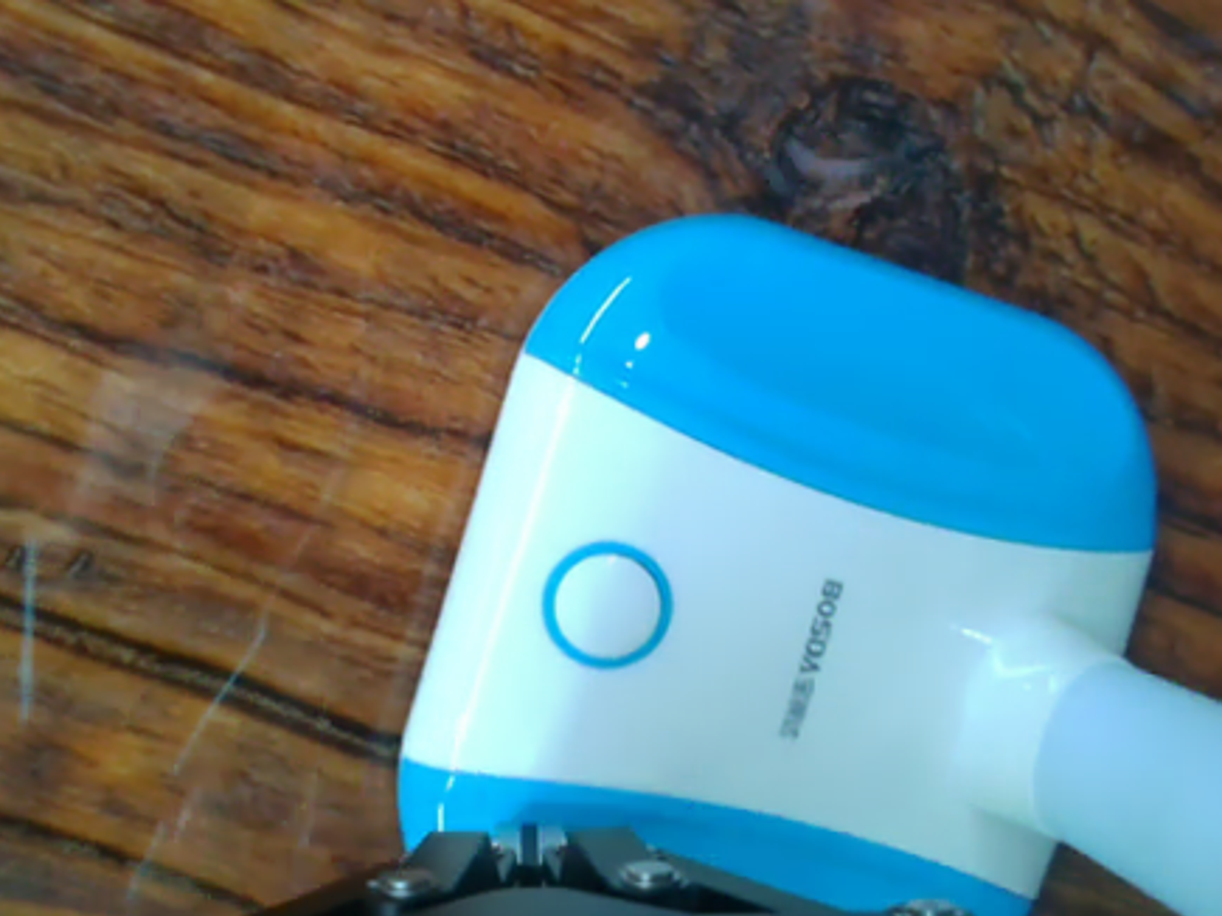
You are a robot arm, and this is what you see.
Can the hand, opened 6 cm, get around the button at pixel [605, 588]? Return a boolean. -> true
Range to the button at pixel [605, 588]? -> about 25.9 cm
